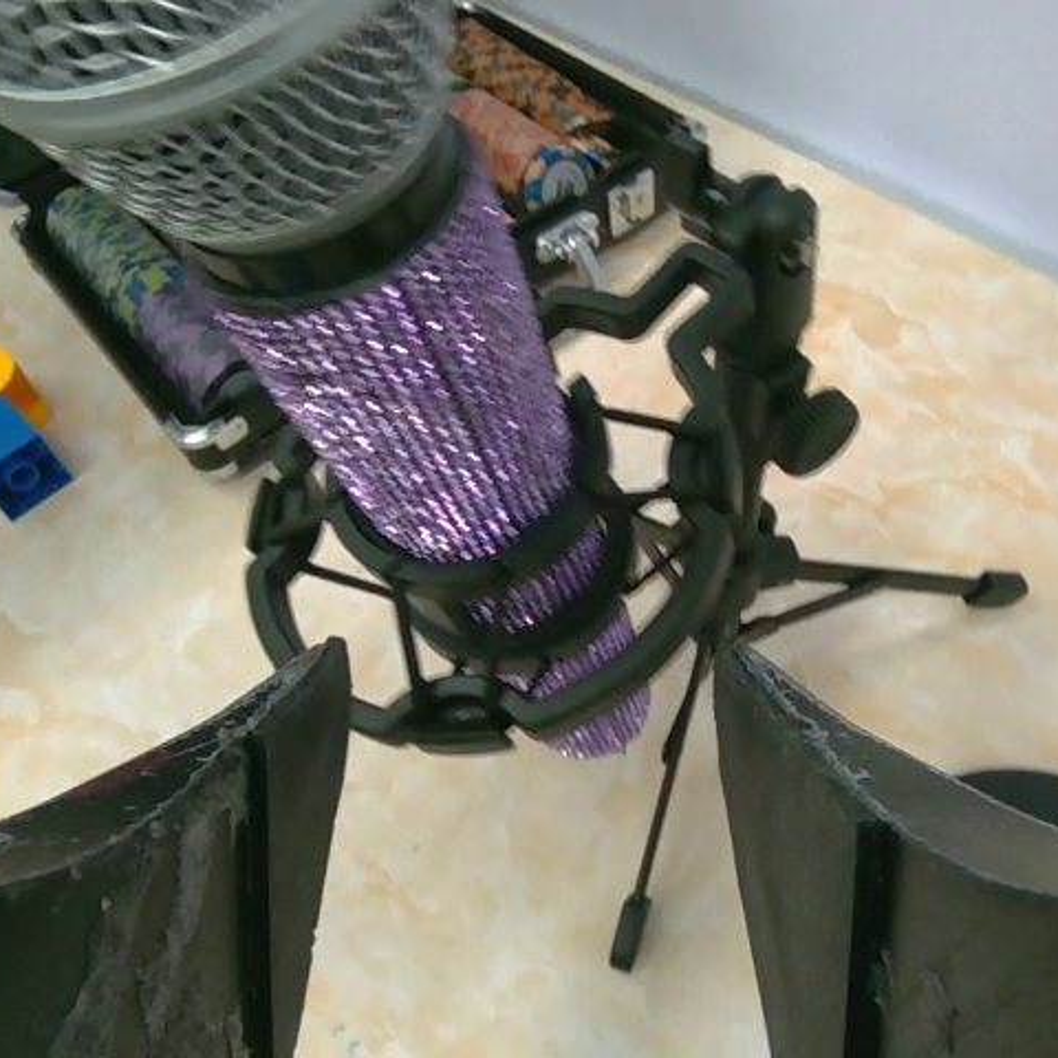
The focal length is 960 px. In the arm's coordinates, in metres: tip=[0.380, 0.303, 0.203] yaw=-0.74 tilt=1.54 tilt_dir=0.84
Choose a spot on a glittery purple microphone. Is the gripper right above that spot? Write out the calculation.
Glittery purple microphone: pixel (243, 115)
Where the gripper would land: (539, 712)
Gap right in the picture ≈ -0.020 m
Gap up in the picture ≈ 0.007 m
Picture right, in the arm's axes = (cos(yaw), sin(yaw)) = (cos(-0.74), sin(-0.74)) = (0.738, -0.674)
Picture up, in the arm's axes = (-sin(yaw), cos(yaw)) = (0.674, 0.738)
Move = gap right × picture right + gap up × picture up = -0.020 × (0.738, -0.674) + 0.007 × (0.674, 0.738) = (-0.010, 0.019) m
Goal = tip + move = (0.380, 0.303) + (-0.010, 0.019) = (0.370, 0.322) m
Length of the move = √((-0.010)² + 0.019²) = 0.021 m
Lined up (within 0.02 m)? 0.021 ≥ 0.02, so no
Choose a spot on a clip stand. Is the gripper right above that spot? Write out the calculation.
Clip stand: pixel (754, 219)
Where the gripper would land: (539, 712)
Gap right in the picture ≈ 0.044 m
Gap up in the picture ≈ 0.091 m
Picture right, in the arm's axes = (cos(yaw), sin(yaw)) = (cos(-0.74), sin(-0.74)) = (0.738, -0.674)
Picture up, in the arm's axes = (-sin(yaw), cos(yaw)) = (0.674, 0.738)
Move = gap right × picture right + gap up × picture up = 0.044 × (0.738, -0.674) + 0.091 × (0.674, 0.738) = (0.094, 0.038) m
Goal = tip + move = (0.380, 0.303) + (0.094, 0.038) = (0.474, 0.341) m
Length of the move = √(0.094² + 0.038²) = 0.101 m
Lined up (within 0.02 m)? 0.101 ≥ 0.02, so no
